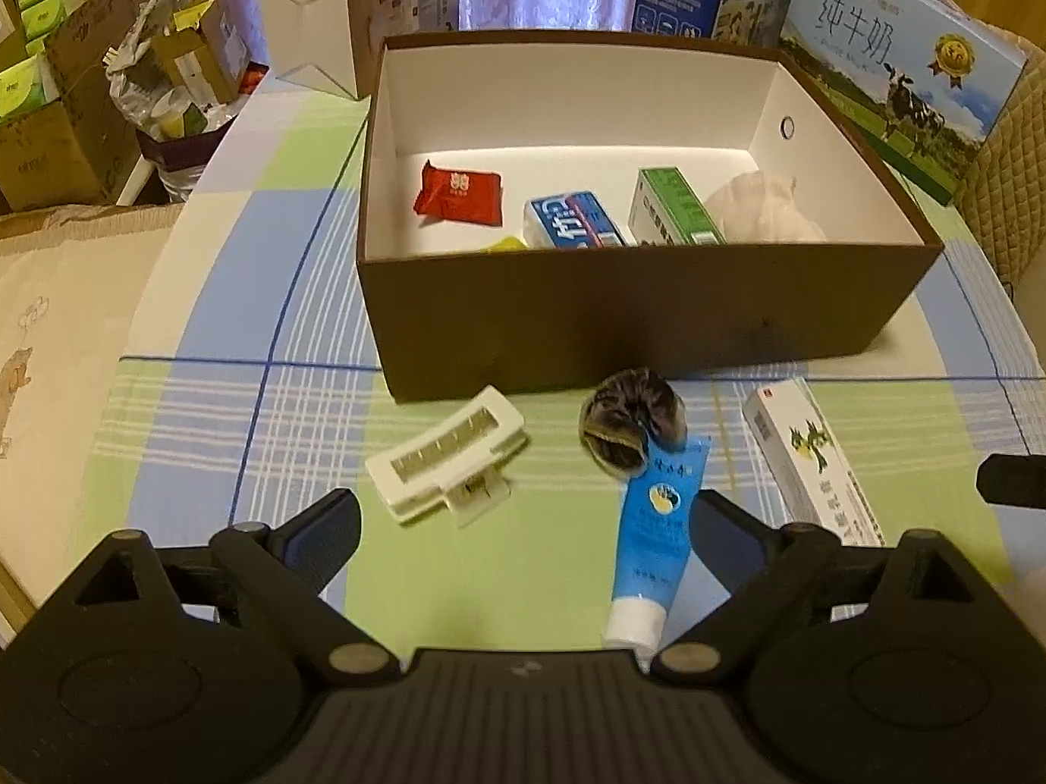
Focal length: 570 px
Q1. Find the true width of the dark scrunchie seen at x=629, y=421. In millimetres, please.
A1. 59 mm

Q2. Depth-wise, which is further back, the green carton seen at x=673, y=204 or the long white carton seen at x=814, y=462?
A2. the green carton

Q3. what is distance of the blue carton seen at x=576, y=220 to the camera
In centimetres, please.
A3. 38.1 cm

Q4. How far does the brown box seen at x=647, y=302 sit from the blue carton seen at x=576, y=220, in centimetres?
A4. 12.1 cm

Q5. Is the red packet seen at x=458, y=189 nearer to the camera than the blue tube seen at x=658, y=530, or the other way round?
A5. the blue tube

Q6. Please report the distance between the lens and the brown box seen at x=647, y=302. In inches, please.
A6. 11.2 in

